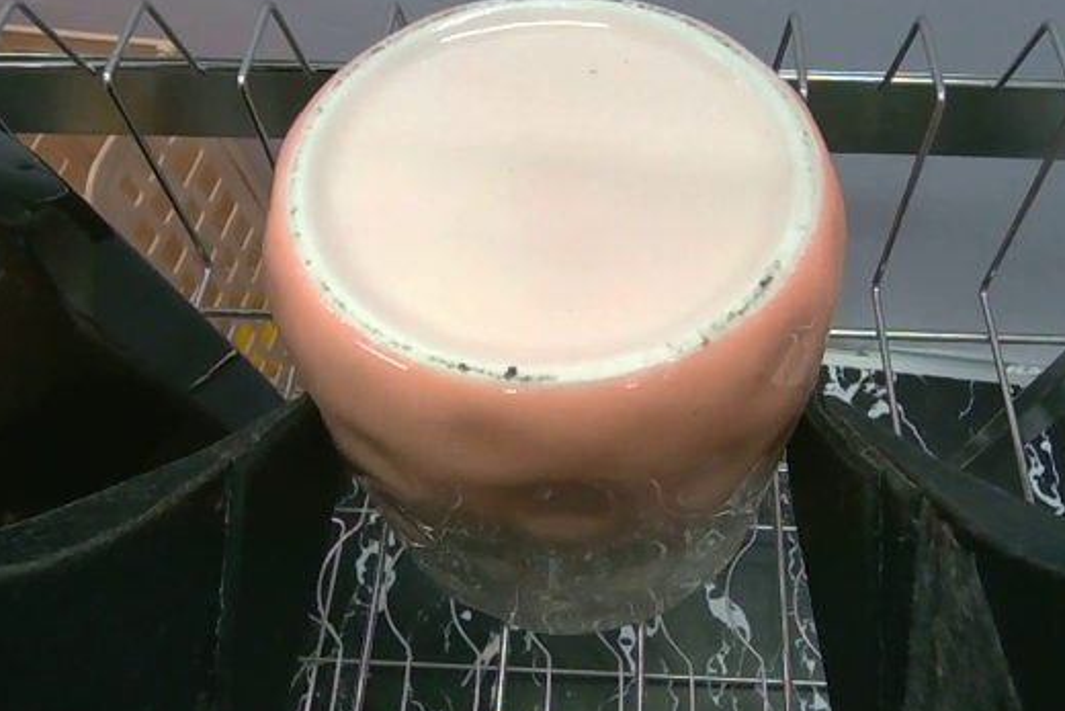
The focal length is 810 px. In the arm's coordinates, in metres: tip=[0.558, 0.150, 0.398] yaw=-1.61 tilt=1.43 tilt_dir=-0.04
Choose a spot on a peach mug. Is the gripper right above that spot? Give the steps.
Peach mug: at (558, 242)
Where the gripper would land: (572, 407)
Error right in the image: about 0.001 m
Error up in the image: about -0.004 m
Image right, in the arm's axes = (cos(yaw), sin(yaw)) = (cos(-1.61), sin(-1.61)) = (-0.039, -0.999)
Image up, in the arm's axes = (-sin(yaw), cos(yaw)) = (0.999, -0.039)
Move = error right * image right + error up * image up = 0.001 * (-0.039, -0.999) + (-0.004) * (0.999, -0.039) = (-0.004, -0.001) m
Goal = tip + move = (0.558, 0.150) + (-0.004, -0.001) = (0.554, 0.149) m
Distance to move = sqrt((-0.004)^2 + (-0.001)^2) = 0.004 m
Lined up (within 0.02 m)? 0.004 < 0.02, so yes
